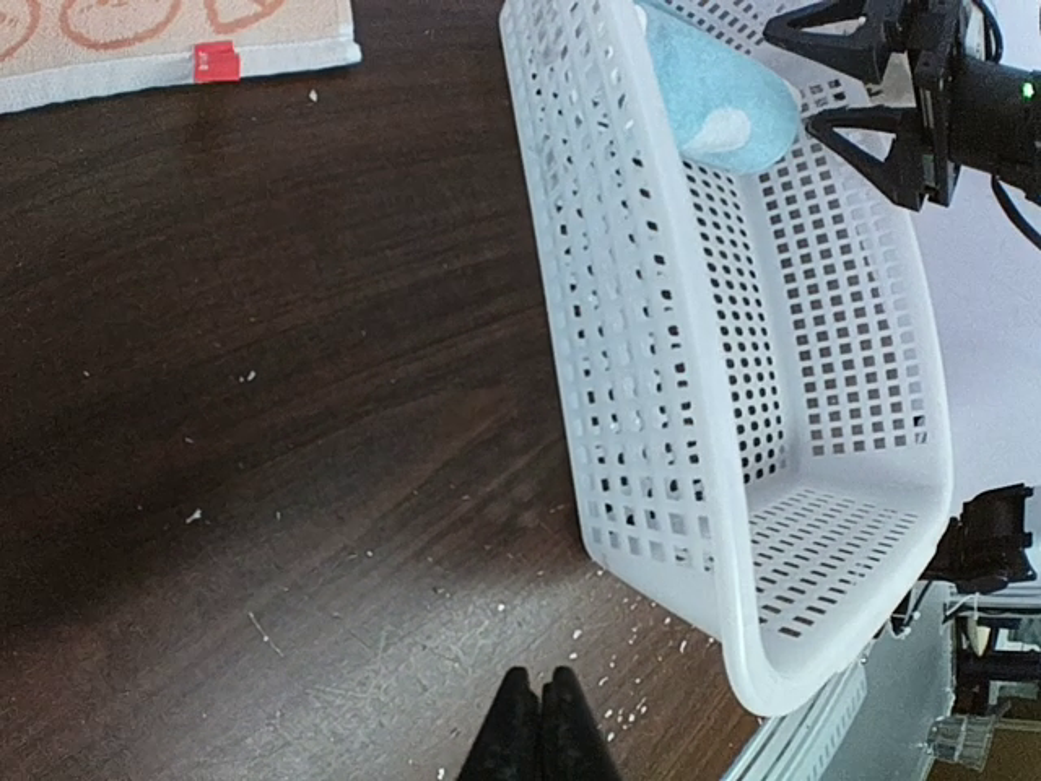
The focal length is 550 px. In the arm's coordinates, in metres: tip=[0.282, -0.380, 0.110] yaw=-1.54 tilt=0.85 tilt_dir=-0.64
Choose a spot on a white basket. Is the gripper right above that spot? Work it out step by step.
White basket: at (745, 350)
Where the gripper would land: (370, 608)
Gap right in the picture ≈ 0.213 m
Gap up in the picture ≈ 0.130 m
Picture right, in the arm's axes = (cos(yaw), sin(yaw)) = (cos(-1.54), sin(-1.54)) = (0.031, -1.000)
Picture up, in the arm's axes = (-sin(yaw), cos(yaw)) = (1.000, 0.031)
Move = gap right × picture right + gap up × picture up = 0.213 × (0.031, -1.000) + 0.130 × (1.000, 0.031) = (0.137, -0.209) m
New position = tip + move = (0.282, -0.380) + (0.137, -0.209) = (0.419, -0.589) m
Length of the move = √(0.137² + (-0.209)²) = 0.250 m
Lined up (within 0.02 m)? 0.250 ≥ 0.02, so no
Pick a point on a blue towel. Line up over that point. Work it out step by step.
Blue towel: at (732, 109)
Where the gripper would land: (370, 608)
Gap right in the picture ≈ 0.143 m
Gap up in the picture ≈ 0.236 m
Picture right, in the arm's axes = (cos(yaw), sin(yaw)) = (cos(-1.54), sin(-1.54)) = (0.031, -1.000)
Picture up, in the arm's axes = (-sin(yaw), cos(yaw)) = (1.000, 0.031)
Move = gap right × picture right + gap up × picture up = 0.143 × (0.031, -1.000) + 0.236 × (1.000, 0.031) = (0.240, -0.136) m
New position = tip + move = (0.282, -0.380) + (0.240, -0.136) = (0.522, -0.516) m
Length of the move = √(0.240² + (-0.136)²) = 0.276 m
Lined up already (within 0.02 m)? 0.276 ≥ 0.02, so no
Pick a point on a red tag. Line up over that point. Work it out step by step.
Red tag: at (218, 64)
Where the gripper would land: (370, 608)
Gap right in the picture ≈ -0.082 m
Gap up in the picture ≈ 0.162 m
Picture right, in the arm's axes = (cos(yaw), sin(yaw)) = (cos(-1.54), sin(-1.54)) = (0.031, -1.000)
Picture up, in the arm's axes = (-sin(yaw), cos(yaw)) = (1.000, 0.031)
Move = gap right × picture right + gap up × picture up = -0.082 × (0.031, -1.000) + 0.162 × (1.000, 0.031) = (0.159, 0.087) m
New position = tip + move = (0.282, -0.380) + (0.159, 0.087) = (0.441, -0.293) m
Length of the move = √(0.159² + 0.087²) = 0.181 m
Lined up already (within 0.02 m)? 0.181 ≥ 0.02, so no
